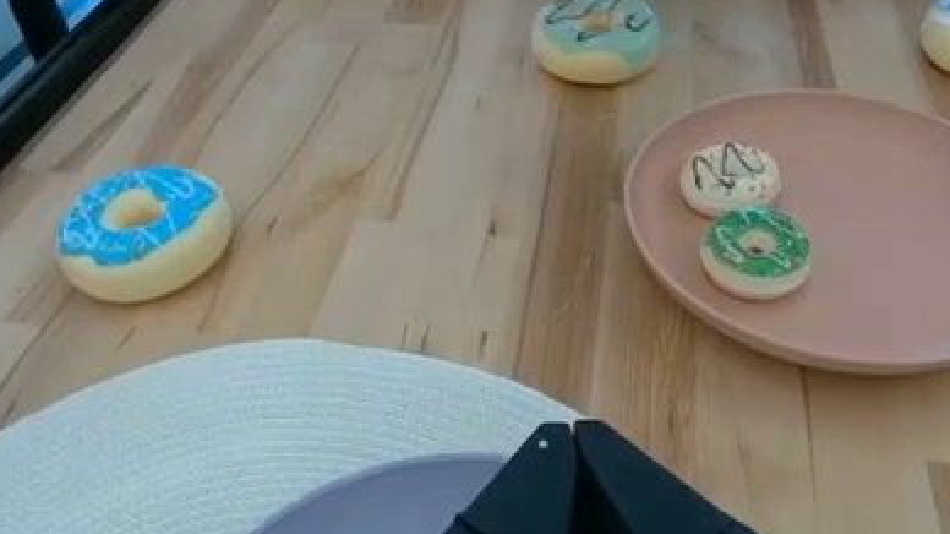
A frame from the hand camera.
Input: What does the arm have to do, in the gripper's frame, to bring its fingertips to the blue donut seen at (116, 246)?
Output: 194 mm left, 37 mm down, 264 mm forward
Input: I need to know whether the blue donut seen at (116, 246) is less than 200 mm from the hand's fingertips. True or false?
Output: false
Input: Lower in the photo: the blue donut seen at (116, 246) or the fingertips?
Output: the fingertips
